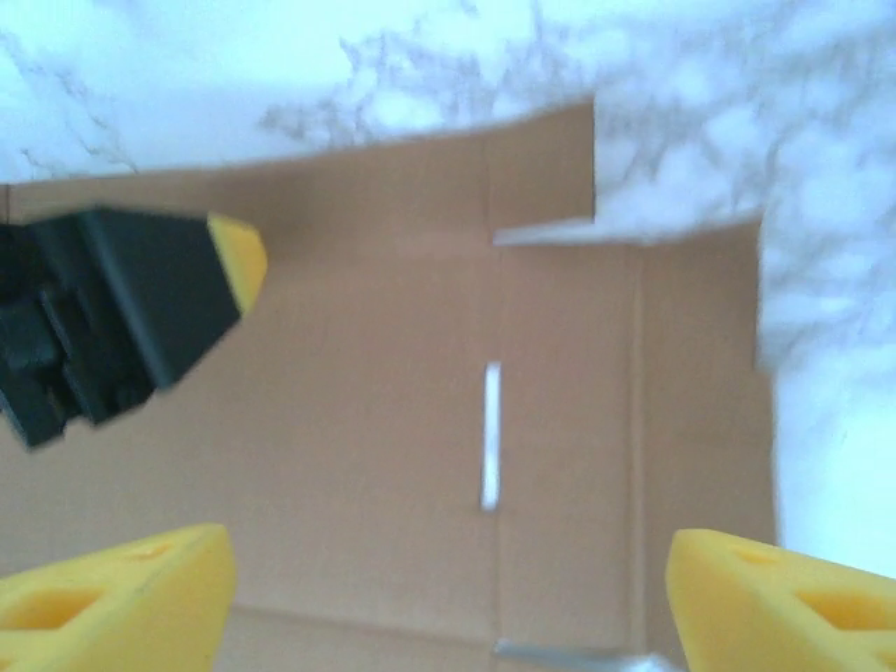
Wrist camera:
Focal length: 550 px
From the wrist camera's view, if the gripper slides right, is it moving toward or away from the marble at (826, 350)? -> toward
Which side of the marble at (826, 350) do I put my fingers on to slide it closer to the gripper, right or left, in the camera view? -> right
